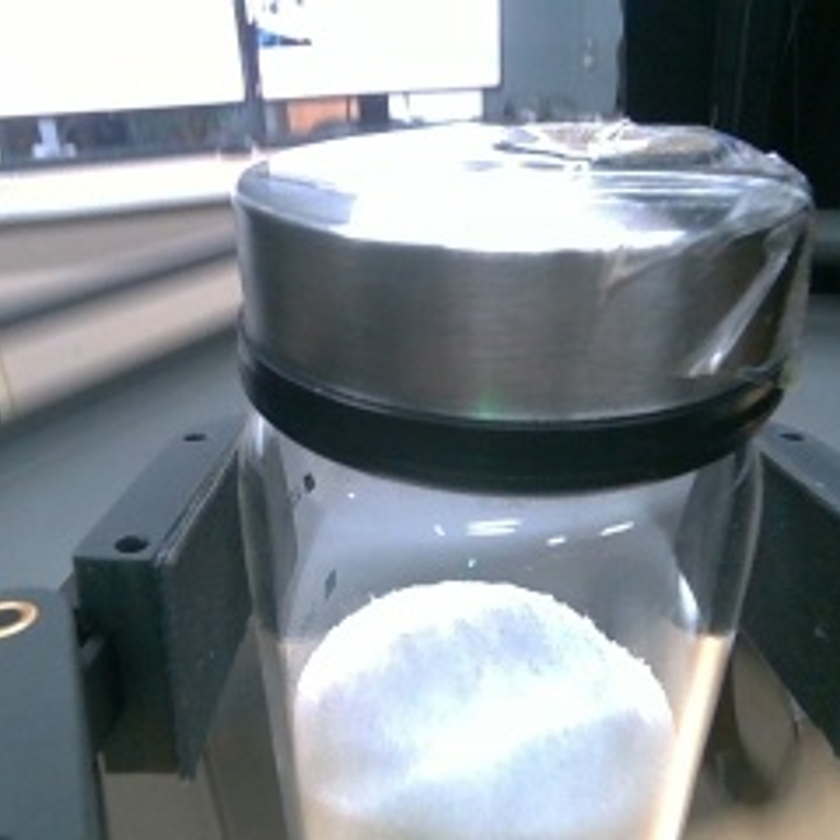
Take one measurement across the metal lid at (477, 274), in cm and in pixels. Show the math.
Actual size: about 5.1 cm
Edge pixels: (243, 274), (803, 274)
Size in the image = 803 - 243 = 560 px
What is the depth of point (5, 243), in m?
1.366
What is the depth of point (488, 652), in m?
0.078
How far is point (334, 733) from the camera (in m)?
0.086
